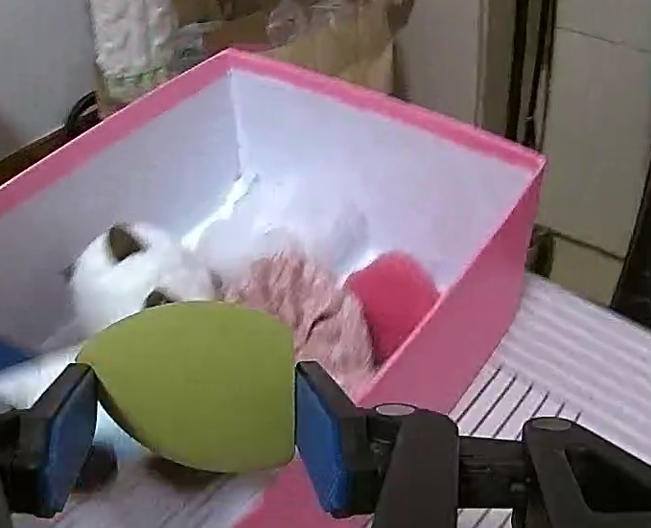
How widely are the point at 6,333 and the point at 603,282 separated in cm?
109.9

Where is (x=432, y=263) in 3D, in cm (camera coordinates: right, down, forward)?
(6.1, 0.0, 40.2)

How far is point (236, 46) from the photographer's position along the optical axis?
1.178 metres

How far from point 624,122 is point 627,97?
0.044 metres

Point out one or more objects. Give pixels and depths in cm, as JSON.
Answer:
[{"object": "green sponge", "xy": [194, 381], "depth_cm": 14.8}, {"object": "pink box", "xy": [491, 266], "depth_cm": 30.2}]

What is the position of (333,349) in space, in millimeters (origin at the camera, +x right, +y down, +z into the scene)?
(4, 39, 329)

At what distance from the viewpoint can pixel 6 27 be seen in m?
1.340

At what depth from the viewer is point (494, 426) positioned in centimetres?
34.7

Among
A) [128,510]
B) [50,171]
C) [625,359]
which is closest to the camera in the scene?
[128,510]

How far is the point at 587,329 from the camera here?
1.281 feet

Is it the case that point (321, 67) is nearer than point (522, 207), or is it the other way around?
point (522, 207)

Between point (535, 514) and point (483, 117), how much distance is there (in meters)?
1.314

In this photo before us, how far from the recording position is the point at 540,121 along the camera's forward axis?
3.796 feet

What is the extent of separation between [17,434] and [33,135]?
1580 mm

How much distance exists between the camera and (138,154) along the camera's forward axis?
385 millimetres

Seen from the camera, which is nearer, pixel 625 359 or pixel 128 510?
pixel 128 510

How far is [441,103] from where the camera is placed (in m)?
1.353

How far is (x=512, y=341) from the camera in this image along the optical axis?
1.268ft
